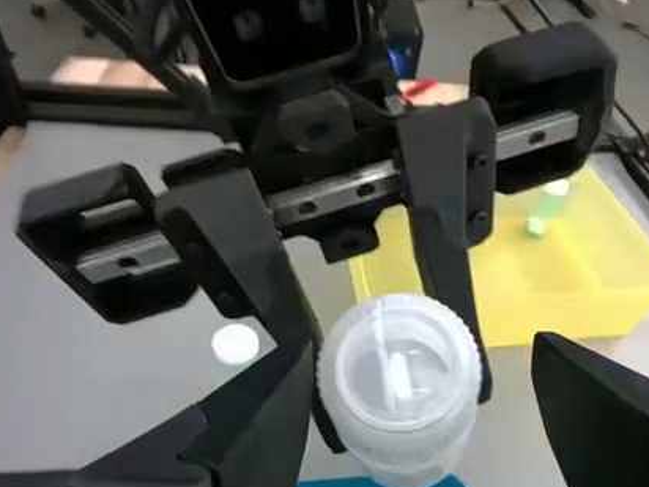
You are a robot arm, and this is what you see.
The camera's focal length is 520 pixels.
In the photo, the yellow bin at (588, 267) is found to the right of the gripper.
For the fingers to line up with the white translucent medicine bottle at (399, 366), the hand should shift 0.008 m to the left.
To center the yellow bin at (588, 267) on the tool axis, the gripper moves 0.180 m to the right and 0.107 m down.
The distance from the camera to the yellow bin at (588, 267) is 0.481 m.
